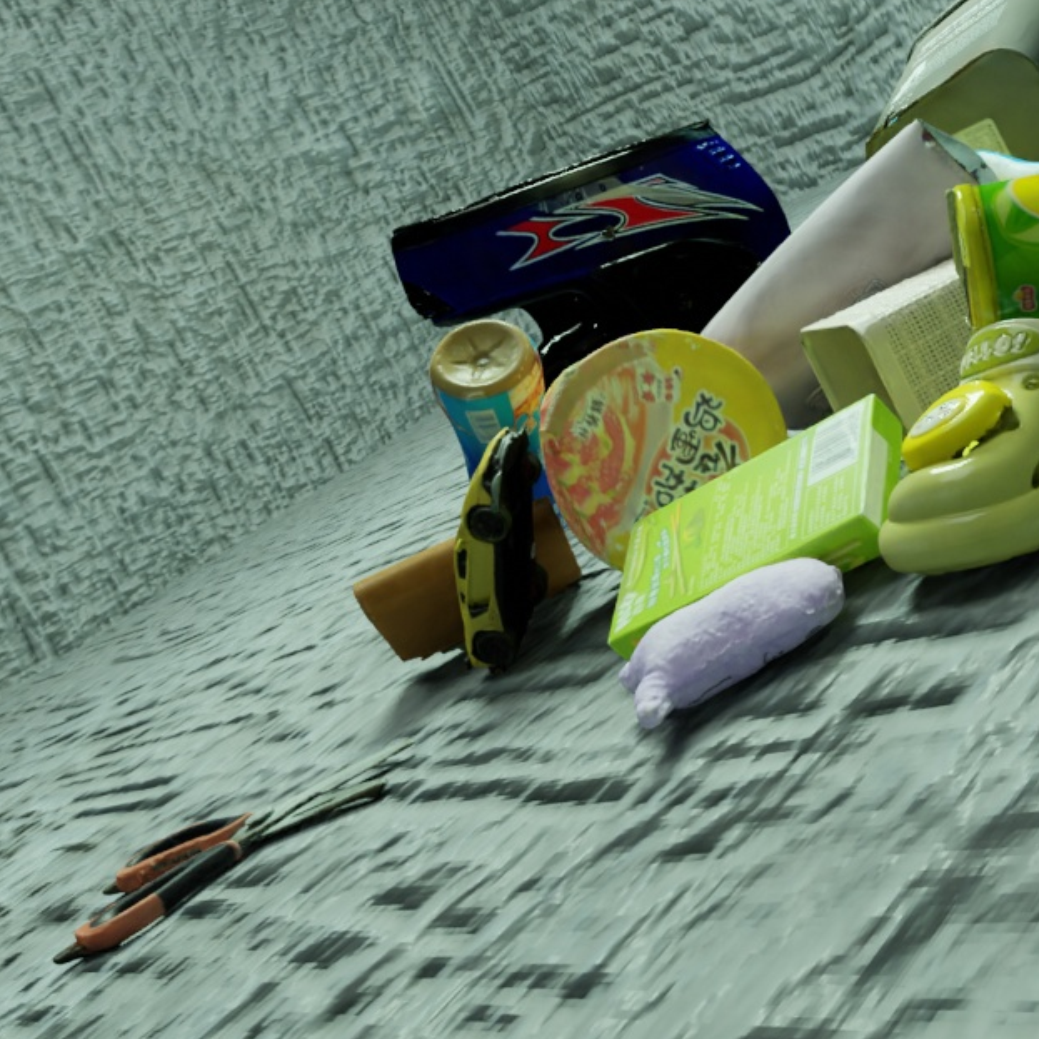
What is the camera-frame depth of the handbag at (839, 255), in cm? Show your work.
Edge pixels: (968, 149), (762, 377)
Physical size across the line of sight ≈ 18.8 cm
Size in pixels = √((968 − 762)² + (377 − 149)²) = 307 px
Focal length ≈ 1530 px
Depth = focal length × physical size / size in pixels = 1530 × 18.8 / 307 = 93.7 cm
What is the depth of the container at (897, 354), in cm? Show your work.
Edge pixels: (808, 363), (965, 289)
Physical size across the line of sight ≈ 9.4 cm
Size in pixels = √((965 − 808)² + (363 − 289)²) = 174 px
Depth = focal length × physical size / size in pixels = 1530 × 9.4 / 174 = 82.7 cm
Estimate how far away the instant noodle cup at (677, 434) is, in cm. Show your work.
Edge pixels: (557, 512), (750, 362)
Physical size across the line of sight ≈ 14.2 cm
Size in pixels = √((750 − 557)² + (512 − 362)²) = 244 px
Depth = focal length × physical size / size in pixels = 1530 × 14.2 / 244 = 89.0 cm
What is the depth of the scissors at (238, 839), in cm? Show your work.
Edge pixels: (53, 958), (405, 757)
Physical size across the line of sight ≈ 22.2 cm
Size in pixels = √((405 − 53)² + (958 − 757)²) = 405 px
Depth = focal length × physical size / size in pixels = 1530 × 22.2 / 405 = 83.9 cm
